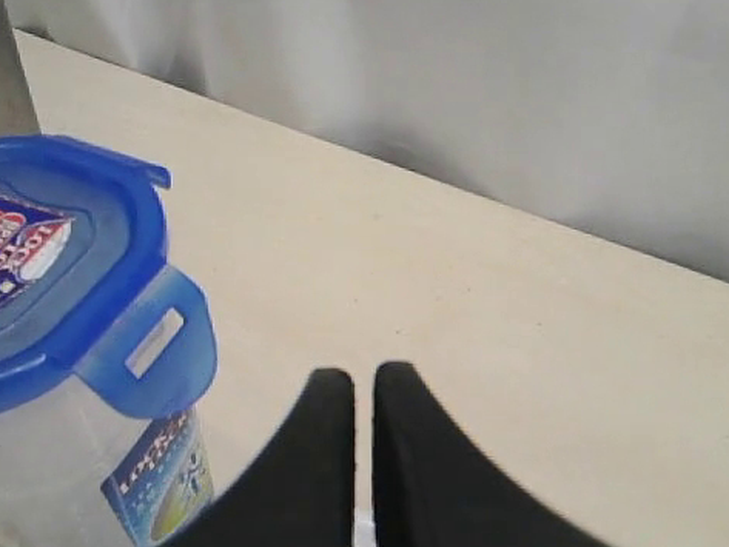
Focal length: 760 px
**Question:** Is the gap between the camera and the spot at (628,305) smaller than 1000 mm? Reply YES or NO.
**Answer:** YES

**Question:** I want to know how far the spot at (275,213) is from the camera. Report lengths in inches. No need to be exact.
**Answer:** 18

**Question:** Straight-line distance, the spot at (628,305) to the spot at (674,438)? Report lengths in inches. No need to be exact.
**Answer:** 3

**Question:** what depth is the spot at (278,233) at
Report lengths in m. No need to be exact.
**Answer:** 0.45

